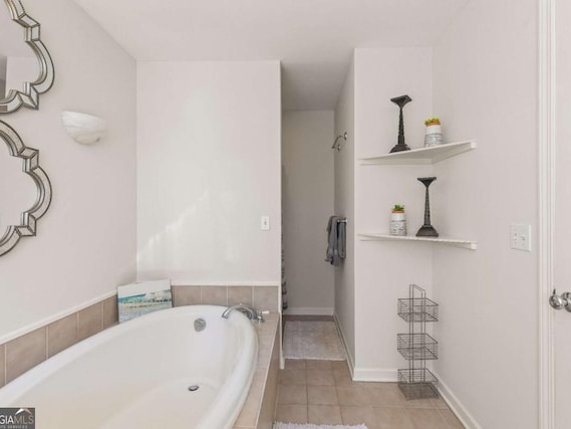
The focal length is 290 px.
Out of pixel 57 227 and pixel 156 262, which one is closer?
pixel 57 227

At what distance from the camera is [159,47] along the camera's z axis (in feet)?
6.90

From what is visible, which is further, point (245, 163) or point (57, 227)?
point (245, 163)

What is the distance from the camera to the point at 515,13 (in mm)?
1253

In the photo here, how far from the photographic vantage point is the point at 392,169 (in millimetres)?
2078

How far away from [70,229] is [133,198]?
2.15ft

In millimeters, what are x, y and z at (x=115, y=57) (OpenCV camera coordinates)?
(-1187, -1098, 2038)

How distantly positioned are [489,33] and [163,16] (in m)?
1.84

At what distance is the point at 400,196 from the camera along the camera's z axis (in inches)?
81.9

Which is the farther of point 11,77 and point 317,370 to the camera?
point 317,370

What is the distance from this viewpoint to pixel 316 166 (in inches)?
139

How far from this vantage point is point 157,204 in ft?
7.50

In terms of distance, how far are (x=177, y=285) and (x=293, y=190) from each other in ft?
5.94

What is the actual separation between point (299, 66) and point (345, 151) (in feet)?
2.67

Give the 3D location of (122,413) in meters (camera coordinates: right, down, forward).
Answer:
(-0.86, 1.05, 1.54)

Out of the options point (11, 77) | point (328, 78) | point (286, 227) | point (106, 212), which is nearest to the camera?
point (11, 77)

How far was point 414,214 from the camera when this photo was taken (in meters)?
2.07

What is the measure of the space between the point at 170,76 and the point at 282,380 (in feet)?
8.16

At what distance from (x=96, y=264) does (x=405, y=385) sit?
222cm

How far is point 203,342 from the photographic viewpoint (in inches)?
76.2

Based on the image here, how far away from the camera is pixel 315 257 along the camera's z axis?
3.54 metres

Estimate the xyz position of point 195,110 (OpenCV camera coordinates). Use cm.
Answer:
(-71, -82, 228)

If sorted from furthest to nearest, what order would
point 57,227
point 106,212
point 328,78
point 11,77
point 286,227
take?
1. point 286,227
2. point 328,78
3. point 106,212
4. point 57,227
5. point 11,77
